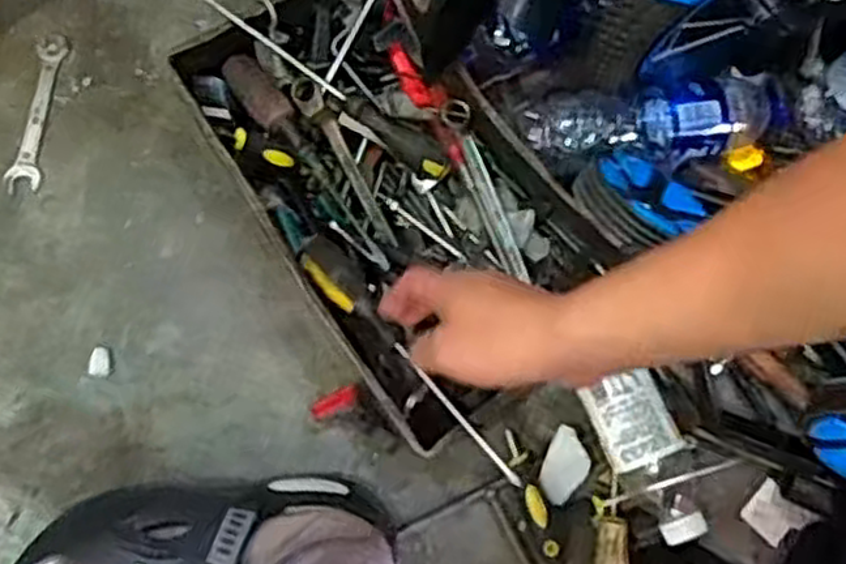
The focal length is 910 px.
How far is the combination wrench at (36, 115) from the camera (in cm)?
78.9
